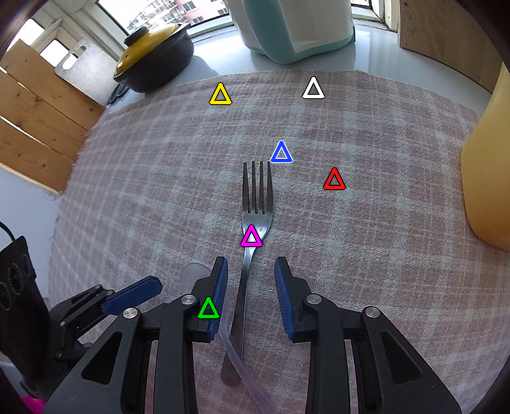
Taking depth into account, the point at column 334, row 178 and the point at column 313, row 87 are 10.4 centimeters apart.
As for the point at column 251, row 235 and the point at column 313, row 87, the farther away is the point at column 313, row 87.
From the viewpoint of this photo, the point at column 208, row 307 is 7.6 centimeters away.
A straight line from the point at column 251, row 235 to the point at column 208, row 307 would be 7.1 centimeters long.
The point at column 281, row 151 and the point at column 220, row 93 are 12.3 centimeters apart.
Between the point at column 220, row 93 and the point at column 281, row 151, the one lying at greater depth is the point at column 220, row 93.
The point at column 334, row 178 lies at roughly 13.3 centimeters from the camera.
